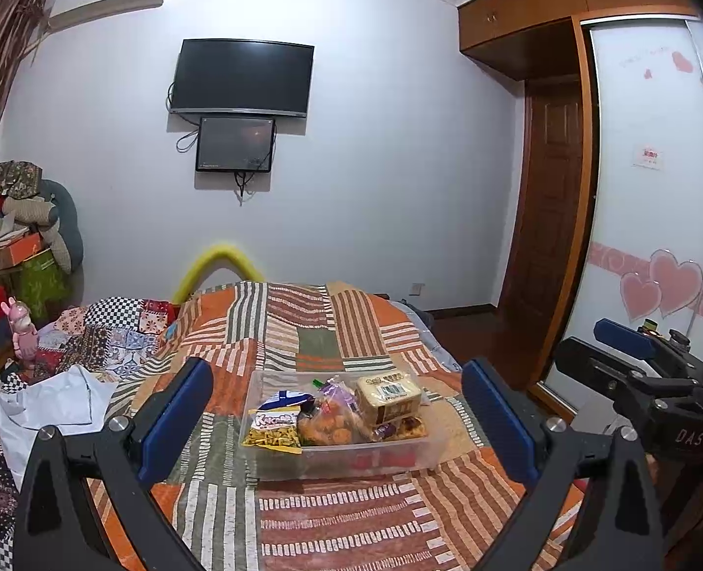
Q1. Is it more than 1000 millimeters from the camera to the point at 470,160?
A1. Yep

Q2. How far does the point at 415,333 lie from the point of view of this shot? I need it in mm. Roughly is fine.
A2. Approximately 822 millimeters

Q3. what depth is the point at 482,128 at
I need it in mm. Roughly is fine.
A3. Approximately 1856 millimeters

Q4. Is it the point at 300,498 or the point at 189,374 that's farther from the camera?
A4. The point at 300,498

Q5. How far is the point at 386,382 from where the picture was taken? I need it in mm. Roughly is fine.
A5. Approximately 369 millimeters

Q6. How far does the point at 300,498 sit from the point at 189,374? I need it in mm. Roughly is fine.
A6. Approximately 304 millimeters

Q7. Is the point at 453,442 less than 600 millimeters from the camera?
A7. Yep

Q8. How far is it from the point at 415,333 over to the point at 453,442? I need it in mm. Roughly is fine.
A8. Approximately 435 millimeters

